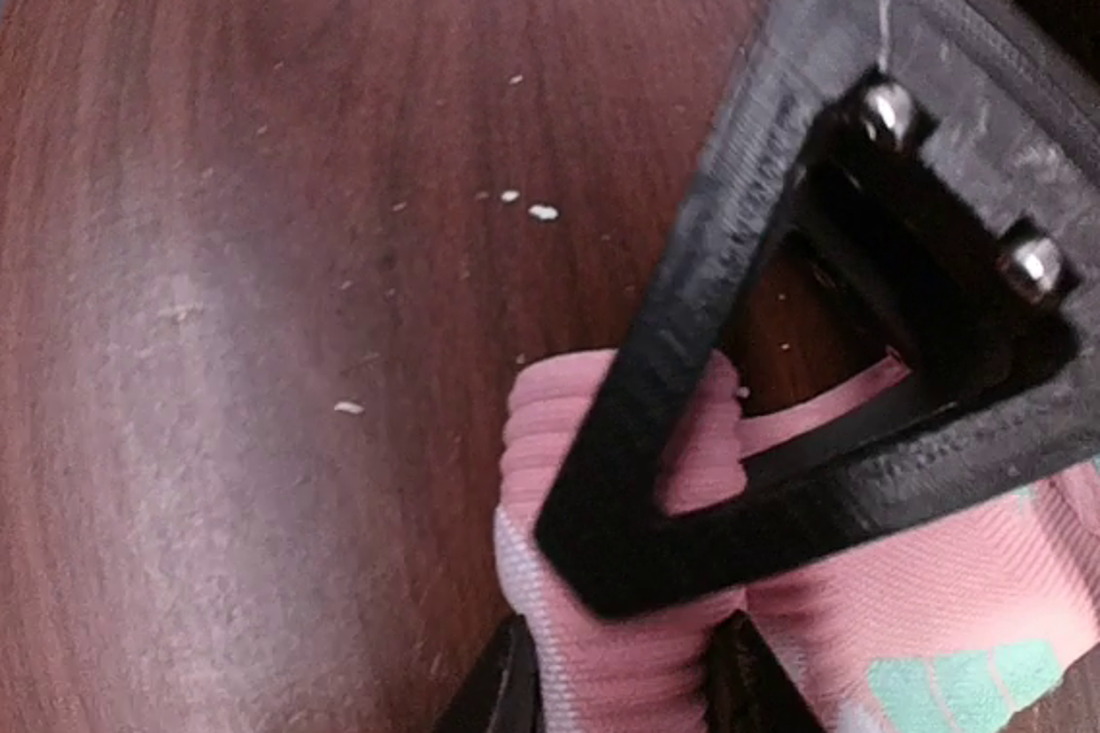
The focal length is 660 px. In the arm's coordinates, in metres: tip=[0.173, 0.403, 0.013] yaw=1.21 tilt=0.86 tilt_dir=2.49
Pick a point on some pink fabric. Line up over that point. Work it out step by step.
Pink fabric: pixel (1015, 569)
Going straight down, the gripper lands at: (625, 641)
Offset right in the image ~ 0.093 m
Offset up in the image ~ 0.002 m
Image right, in the arm's axes = (cos(yaw), sin(yaw)) = (cos(1.21), sin(1.21)) = (0.353, 0.936)
Image up, in the arm's axes = (-sin(yaw), cos(yaw)) = (-0.936, 0.353)
Move = offset right * image right + offset up * image up = 0.093 * (0.353, 0.936) + 0.002 * (-0.936, 0.353) = (0.031, 0.088) m
New position = tip + move = (0.173, 0.403) + (0.031, 0.088) = (0.204, 0.491) m
Distance to move = sqrt(0.031**2 + 0.088**2) = 0.093 m
Lined up already (within 0.02 m)? 0.093 >= 0.02, so no
